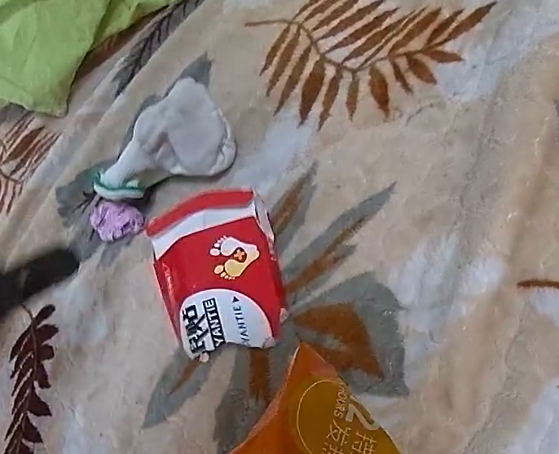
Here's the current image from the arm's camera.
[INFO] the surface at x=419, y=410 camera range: 0.198 m.
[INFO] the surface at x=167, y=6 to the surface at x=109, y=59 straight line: 0.075 m.
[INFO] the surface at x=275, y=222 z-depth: 0.279 m.
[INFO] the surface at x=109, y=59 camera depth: 0.461 m.
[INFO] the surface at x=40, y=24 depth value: 0.418 m.
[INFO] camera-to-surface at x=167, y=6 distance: 0.460 m.
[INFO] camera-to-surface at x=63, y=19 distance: 0.423 m.
